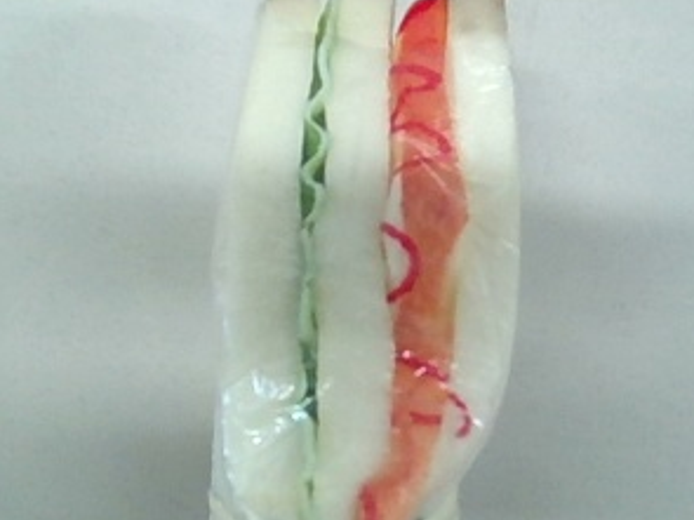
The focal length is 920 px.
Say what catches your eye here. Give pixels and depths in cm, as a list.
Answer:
- sandwich (365, 311): 14.6 cm

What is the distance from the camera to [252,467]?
0.463 feet

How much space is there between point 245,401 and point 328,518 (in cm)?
2.3

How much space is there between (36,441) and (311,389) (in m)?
0.160

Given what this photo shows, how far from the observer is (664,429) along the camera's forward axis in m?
0.284

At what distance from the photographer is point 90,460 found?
27.8 cm

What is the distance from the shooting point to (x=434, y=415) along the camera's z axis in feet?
0.468

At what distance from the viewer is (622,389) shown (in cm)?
28.0

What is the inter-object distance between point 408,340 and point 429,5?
63 millimetres

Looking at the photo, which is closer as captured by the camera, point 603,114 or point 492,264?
point 492,264

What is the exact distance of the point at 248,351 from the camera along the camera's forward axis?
148mm

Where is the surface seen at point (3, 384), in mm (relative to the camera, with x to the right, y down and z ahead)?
(-98, 36, 271)

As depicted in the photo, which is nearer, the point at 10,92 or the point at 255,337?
the point at 255,337

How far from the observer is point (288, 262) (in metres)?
0.149

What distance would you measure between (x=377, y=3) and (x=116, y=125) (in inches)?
4.50

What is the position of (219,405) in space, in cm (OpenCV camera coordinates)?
(-2.0, 2.3, 14.7)

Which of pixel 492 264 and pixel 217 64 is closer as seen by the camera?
pixel 492 264

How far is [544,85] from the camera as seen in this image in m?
0.259
